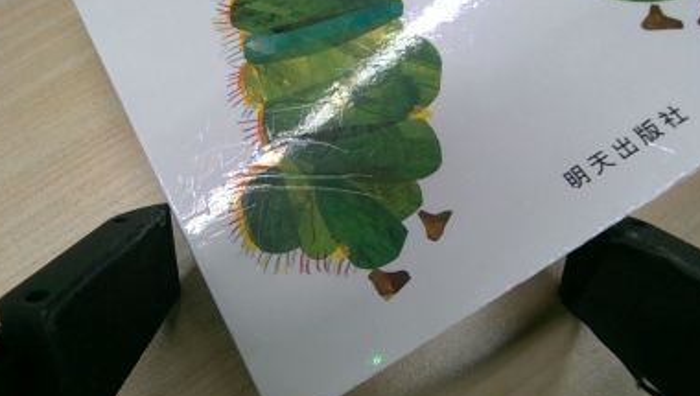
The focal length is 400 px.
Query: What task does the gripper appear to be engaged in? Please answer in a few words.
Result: Possibly reaching to grasp a book
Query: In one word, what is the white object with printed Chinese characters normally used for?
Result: Reading
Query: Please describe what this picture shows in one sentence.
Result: A glossy white book with a green caterpillar illustration and Chinese characters on its cover lies on a light wooden surface, with two black gripper fingers at the sides of the view.
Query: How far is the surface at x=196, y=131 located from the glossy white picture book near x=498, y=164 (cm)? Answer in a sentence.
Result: As the crow flies, the surface at x=196, y=131 to the glossy white picture book near x=498, y=164 is 6.2 cm.
